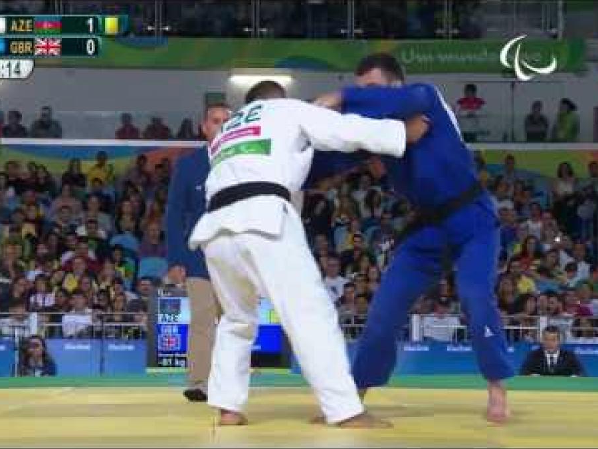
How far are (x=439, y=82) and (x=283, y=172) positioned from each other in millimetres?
19138

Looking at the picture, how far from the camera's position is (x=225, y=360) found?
266 inches

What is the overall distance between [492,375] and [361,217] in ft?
48.8

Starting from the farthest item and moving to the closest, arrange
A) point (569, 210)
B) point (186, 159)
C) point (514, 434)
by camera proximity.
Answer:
point (569, 210)
point (186, 159)
point (514, 434)

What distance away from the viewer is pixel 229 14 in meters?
25.3

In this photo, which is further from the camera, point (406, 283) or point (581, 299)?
point (581, 299)

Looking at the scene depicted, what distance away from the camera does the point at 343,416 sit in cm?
650

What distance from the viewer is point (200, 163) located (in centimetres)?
879

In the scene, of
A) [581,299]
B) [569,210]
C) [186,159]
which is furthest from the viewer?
[569,210]

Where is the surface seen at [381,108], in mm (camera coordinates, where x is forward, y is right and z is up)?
(6793, 354, 502)

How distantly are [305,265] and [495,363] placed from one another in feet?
3.88

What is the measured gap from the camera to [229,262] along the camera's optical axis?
6.69 meters

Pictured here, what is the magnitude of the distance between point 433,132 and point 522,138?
56.4ft

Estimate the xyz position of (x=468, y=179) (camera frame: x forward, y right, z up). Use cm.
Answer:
(732, 79, 21)

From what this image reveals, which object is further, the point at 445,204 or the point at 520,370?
the point at 520,370

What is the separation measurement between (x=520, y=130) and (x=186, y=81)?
5647 mm

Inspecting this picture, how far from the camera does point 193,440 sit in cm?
612

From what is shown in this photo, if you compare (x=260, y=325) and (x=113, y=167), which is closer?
(x=260, y=325)

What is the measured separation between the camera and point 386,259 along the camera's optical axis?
19.5 metres

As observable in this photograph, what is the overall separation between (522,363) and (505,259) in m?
5.87

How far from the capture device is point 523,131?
24246 mm

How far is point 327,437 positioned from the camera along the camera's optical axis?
242 inches

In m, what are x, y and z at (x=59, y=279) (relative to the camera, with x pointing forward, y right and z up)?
(18.11, -2.76, -0.63)
